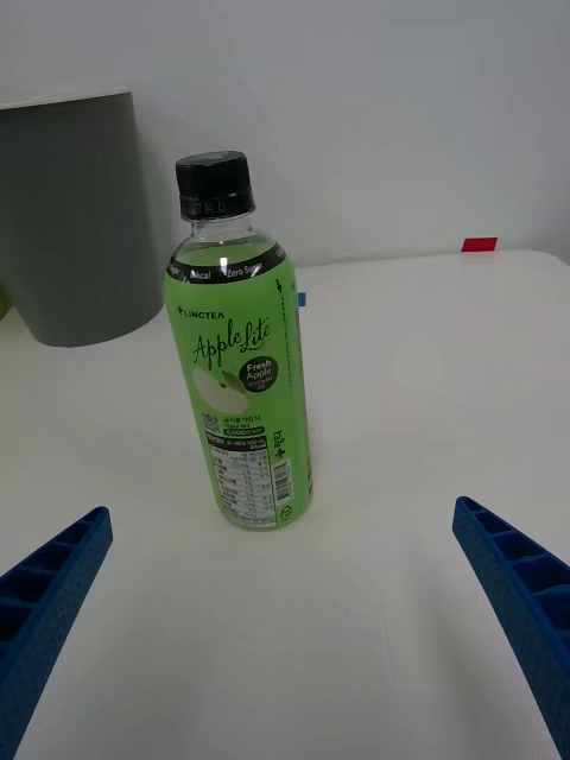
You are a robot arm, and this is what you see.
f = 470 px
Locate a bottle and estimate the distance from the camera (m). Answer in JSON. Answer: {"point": [240, 356], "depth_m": 0.21}
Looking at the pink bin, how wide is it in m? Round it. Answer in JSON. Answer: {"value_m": null}
